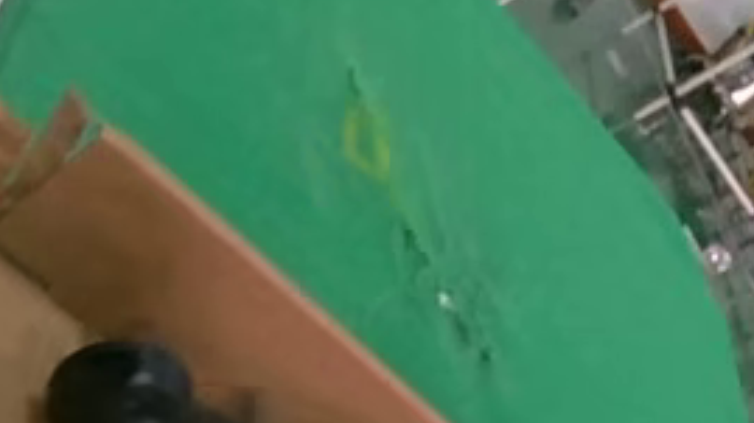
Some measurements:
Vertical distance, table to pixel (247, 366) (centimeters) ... 2.6
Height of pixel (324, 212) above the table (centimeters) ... 0.0
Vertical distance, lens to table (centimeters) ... 22.2
